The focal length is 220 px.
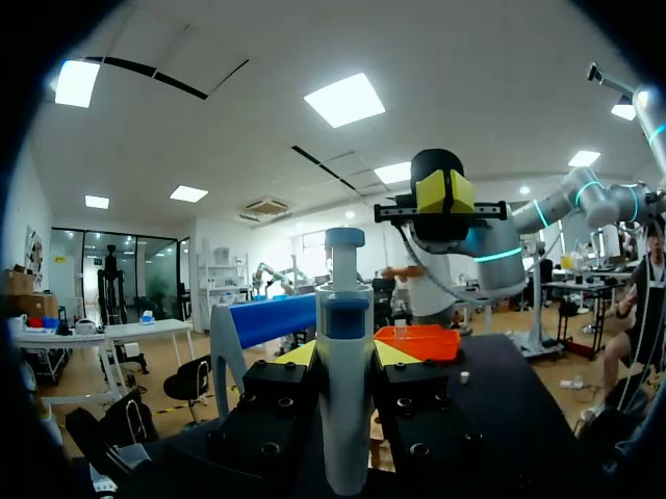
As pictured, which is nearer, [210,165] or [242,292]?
[210,165]

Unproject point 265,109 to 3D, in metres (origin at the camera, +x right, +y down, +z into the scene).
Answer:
(-0.748, -1.448, 1.660)

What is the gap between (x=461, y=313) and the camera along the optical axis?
370.7cm

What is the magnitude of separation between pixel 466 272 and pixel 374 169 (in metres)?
3.399

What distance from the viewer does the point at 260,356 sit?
277.2 centimetres

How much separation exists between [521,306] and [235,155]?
558.7 centimetres

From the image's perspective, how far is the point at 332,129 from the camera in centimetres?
214.9

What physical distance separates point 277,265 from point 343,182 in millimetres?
3483

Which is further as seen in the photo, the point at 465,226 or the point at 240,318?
the point at 240,318

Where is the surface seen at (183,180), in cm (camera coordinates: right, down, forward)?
(-243.5, -122.2, 254.6)

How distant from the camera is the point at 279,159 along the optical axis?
264.2cm

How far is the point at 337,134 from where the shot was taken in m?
2.256

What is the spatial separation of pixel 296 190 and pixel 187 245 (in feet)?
10.976

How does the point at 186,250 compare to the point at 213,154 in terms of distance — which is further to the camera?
the point at 186,250

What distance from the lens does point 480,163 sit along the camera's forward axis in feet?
9.296

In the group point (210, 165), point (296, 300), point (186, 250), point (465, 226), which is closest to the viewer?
point (465, 226)

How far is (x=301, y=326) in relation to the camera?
0.415 metres

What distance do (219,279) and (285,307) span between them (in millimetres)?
4728

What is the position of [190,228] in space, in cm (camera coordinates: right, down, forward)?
(-358.0, -76.0, 424.1)

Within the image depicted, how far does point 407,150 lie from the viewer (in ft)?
8.692

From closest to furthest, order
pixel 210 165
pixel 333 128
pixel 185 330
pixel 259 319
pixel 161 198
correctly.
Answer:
pixel 259 319
pixel 185 330
pixel 333 128
pixel 210 165
pixel 161 198

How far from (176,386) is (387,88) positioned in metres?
2.779

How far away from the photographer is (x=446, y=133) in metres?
2.188
